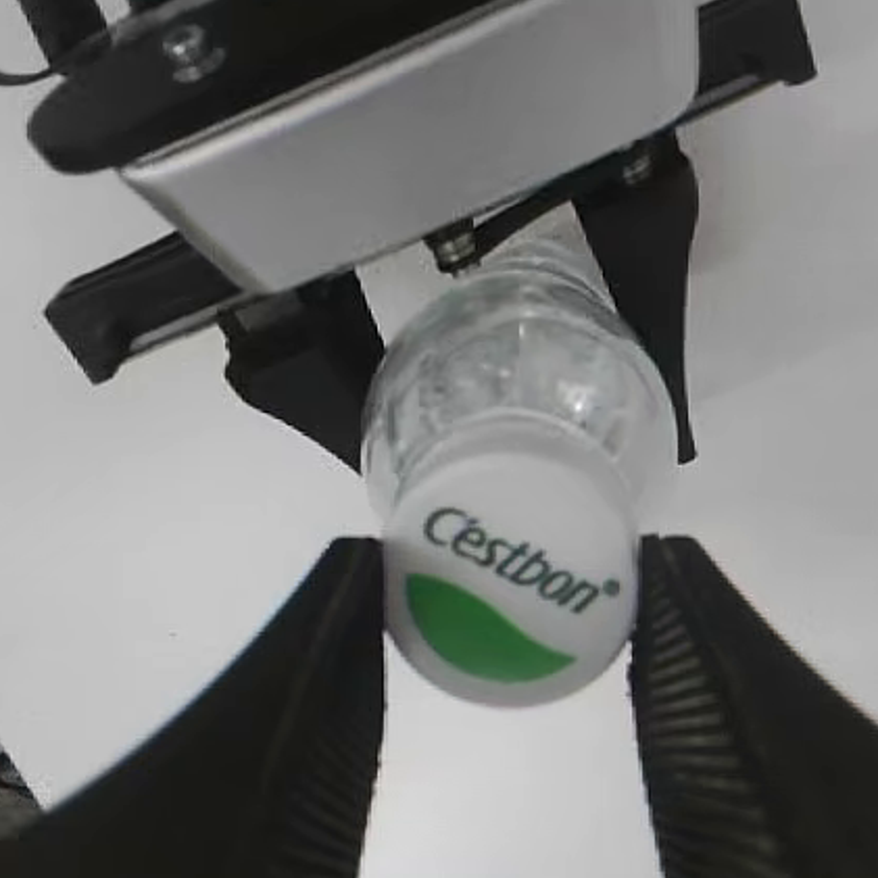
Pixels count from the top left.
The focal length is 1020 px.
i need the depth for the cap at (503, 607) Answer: roughly 11.8 cm
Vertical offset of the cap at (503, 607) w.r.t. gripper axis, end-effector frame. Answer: 0.3 cm up
